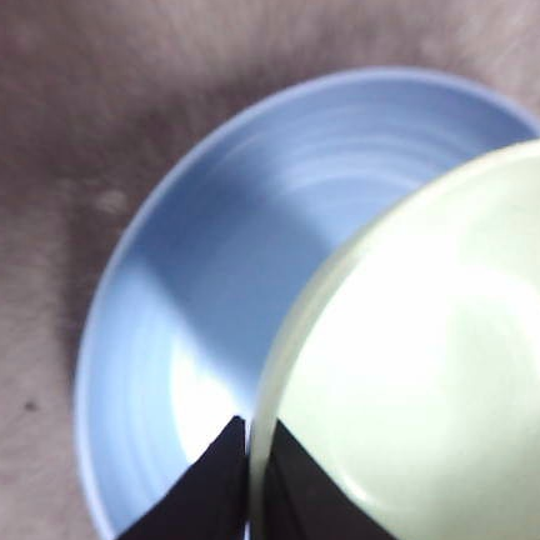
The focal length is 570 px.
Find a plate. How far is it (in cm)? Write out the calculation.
Position in the image: (183, 321)
Edges: (74, 421), (440, 77)
Span in pixels = sqrt((440 - 74)^2 + (421 - 77)^2) = 502 px
Physical span: about 15.1 cm
Distance from the camera = focal length * physical span / span in pixels = 570 * 15.1 / 502 = 17.1 cm
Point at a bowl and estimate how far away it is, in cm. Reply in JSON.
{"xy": [470, 371], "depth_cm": 17.1}
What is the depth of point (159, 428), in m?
0.183
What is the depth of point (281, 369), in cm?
9.8
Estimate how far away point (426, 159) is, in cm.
19.5
